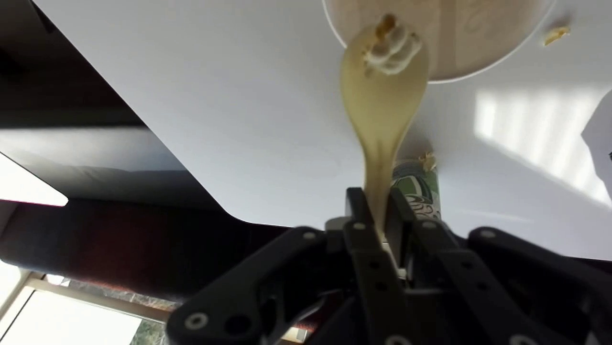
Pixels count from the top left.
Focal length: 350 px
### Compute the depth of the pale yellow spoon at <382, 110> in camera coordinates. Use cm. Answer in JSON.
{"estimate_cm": 14.3}

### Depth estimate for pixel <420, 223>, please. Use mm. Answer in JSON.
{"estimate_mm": 130}

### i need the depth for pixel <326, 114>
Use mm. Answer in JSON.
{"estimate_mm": 375}

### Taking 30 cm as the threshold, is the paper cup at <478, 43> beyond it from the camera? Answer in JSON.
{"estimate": false}

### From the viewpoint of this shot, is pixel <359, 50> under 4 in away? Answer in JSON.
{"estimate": false}

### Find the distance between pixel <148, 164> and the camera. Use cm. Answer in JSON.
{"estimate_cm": 101.1}

